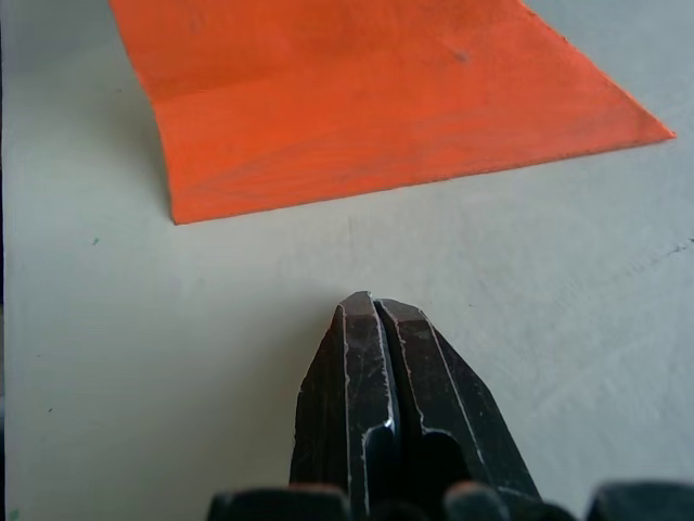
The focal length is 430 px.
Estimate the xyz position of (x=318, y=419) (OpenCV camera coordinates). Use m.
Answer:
(-0.004, 0.023, 0.061)

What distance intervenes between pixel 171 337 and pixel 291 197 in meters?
0.051

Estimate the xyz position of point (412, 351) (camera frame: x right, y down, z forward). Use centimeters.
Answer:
(1.1, 1.5, 7.0)

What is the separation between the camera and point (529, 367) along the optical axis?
0.096m

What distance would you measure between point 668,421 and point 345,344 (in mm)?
72

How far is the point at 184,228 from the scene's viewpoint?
0.127 metres

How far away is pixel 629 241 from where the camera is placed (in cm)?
10.8

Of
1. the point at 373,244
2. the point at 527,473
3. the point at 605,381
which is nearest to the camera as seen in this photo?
the point at 527,473

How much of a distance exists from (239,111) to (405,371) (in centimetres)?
11.0

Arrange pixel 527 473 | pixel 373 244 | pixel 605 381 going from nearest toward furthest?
pixel 527 473 → pixel 605 381 → pixel 373 244

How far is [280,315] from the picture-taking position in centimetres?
11.0

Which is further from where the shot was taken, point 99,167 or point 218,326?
point 99,167

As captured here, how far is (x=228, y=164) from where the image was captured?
0.443 ft

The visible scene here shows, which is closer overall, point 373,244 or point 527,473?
point 527,473

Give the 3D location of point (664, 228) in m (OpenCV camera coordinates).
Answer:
(0.082, -0.008, 0.108)

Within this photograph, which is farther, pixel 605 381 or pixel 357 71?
pixel 357 71

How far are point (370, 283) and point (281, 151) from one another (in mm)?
54

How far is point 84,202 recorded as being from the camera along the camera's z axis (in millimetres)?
134

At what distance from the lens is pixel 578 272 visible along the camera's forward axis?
0.106 meters

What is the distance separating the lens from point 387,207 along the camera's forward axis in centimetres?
12.2

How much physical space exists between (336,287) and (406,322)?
38 mm

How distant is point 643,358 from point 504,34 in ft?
0.359

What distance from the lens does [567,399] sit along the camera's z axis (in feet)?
0.300
